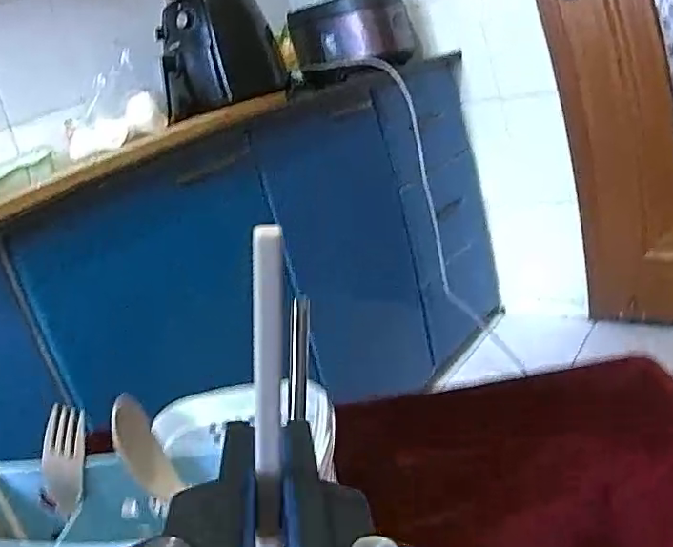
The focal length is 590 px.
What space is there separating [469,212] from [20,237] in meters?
1.181

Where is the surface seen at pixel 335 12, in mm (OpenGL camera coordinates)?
(10, 641, -1343)

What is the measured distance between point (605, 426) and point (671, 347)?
45.69 inches

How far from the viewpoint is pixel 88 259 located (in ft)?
2.542

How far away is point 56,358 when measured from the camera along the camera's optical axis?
74.2cm

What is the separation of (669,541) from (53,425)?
347mm

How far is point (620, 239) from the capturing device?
1.395m

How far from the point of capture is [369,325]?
126.4cm

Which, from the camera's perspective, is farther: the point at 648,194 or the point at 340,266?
the point at 648,194

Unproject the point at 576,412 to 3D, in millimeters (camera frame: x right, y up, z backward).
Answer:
(185, -103, -413)

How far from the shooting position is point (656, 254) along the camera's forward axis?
134.3cm

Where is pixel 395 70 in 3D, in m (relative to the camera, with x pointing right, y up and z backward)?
(0.144, 0.470, -1.299)

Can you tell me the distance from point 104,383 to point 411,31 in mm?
1141

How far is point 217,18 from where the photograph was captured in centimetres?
113.7

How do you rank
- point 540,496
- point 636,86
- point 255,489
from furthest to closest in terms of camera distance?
point 636,86, point 540,496, point 255,489

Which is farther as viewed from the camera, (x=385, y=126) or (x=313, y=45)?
(x=313, y=45)

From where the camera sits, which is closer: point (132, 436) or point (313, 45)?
point (132, 436)

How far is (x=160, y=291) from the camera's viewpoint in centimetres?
86.9

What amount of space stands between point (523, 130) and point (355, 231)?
0.608 metres

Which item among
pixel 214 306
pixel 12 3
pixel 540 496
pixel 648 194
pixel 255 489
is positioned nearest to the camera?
pixel 255 489

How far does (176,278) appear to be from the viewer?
0.892 metres

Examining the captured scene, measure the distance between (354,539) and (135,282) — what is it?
0.811 metres

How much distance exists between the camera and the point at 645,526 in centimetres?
29.0
